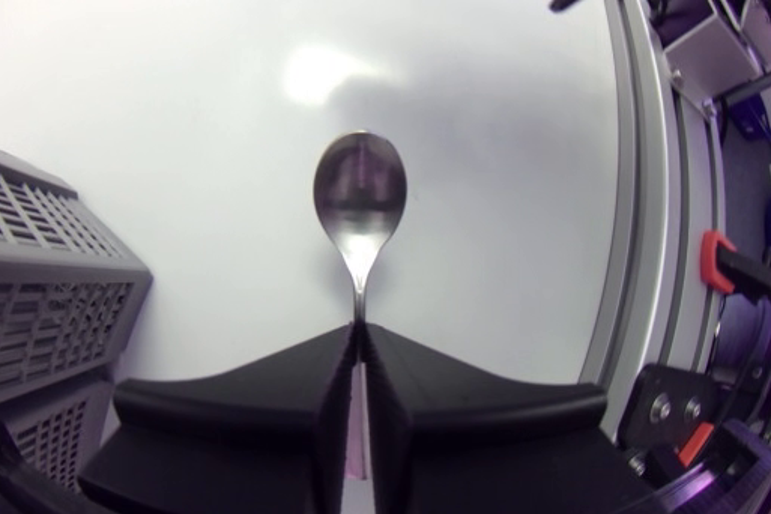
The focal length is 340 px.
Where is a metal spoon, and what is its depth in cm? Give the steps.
Pixel: (359, 178)
Edges: (318, 213), (389, 236)
Span in pixels = √((389 - 318)² + (236 - 213)²) = 75 px
True span ≈ 2.4 cm
Depth = focal length · true span / span in pixels = 340 · 2.4 / 75 = 10.9 cm
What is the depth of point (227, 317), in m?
0.134
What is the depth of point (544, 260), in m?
0.144
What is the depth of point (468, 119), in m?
0.147
